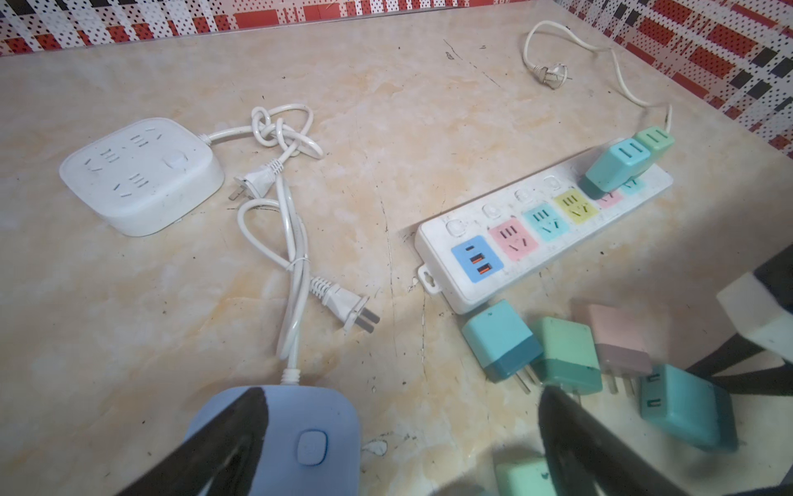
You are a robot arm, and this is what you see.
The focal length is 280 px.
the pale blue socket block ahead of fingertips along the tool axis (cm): 3.1
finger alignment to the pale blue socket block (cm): left by 5.6, down by 7.4
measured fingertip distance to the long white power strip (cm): 19.8
